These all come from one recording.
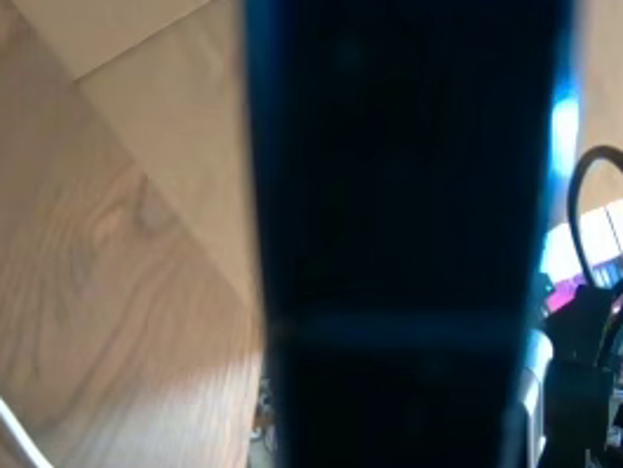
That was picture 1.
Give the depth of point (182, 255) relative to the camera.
91.4 centimetres
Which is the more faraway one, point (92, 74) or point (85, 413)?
point (92, 74)
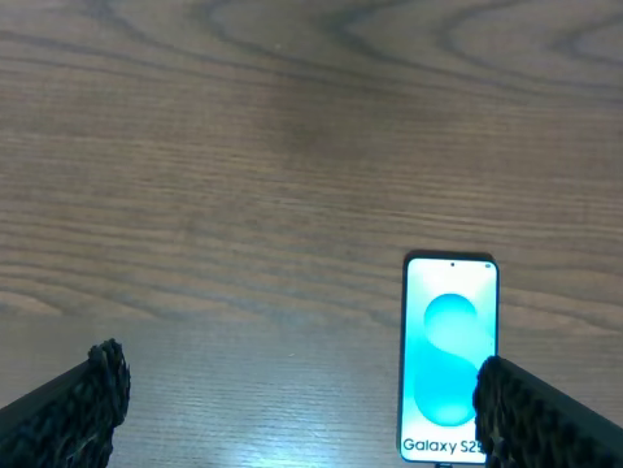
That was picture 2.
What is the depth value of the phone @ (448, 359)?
32.9 centimetres
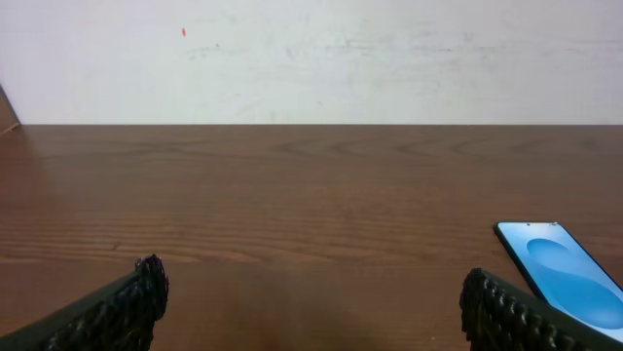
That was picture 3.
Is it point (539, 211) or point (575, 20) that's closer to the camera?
point (539, 211)
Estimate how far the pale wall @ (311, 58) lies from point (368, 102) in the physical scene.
13.1 centimetres
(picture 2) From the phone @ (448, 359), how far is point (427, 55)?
24.9 centimetres
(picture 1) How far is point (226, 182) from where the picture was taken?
92.8 centimetres
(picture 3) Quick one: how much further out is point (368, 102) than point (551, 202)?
19.0 centimetres
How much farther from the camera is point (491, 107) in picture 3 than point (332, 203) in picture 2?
26.2 centimetres
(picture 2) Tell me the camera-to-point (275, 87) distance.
34.6 centimetres
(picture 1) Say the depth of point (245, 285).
100.7 centimetres
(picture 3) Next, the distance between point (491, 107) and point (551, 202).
26.1 centimetres
